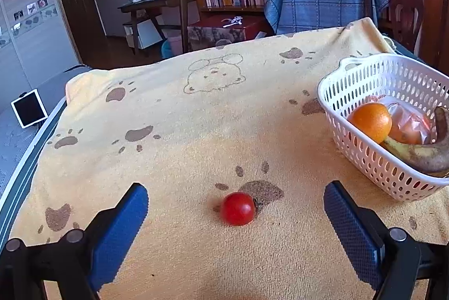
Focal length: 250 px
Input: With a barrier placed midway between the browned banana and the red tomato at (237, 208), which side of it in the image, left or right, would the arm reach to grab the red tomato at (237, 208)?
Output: left
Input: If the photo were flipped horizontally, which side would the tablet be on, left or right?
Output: right
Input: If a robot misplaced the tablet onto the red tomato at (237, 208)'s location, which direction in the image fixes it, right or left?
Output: left
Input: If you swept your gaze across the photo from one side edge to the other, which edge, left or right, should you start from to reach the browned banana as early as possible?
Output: right
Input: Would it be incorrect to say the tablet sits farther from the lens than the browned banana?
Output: no
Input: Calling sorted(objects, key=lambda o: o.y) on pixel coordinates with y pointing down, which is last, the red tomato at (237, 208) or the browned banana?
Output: the red tomato
